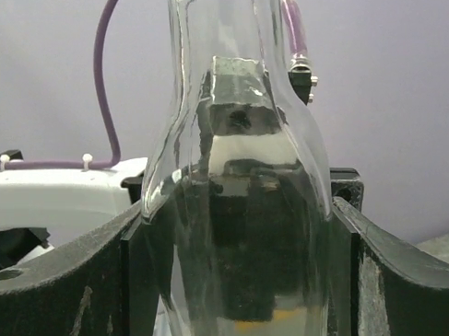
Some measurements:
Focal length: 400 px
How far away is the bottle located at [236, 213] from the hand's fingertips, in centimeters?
Roughly 3.5 centimeters.
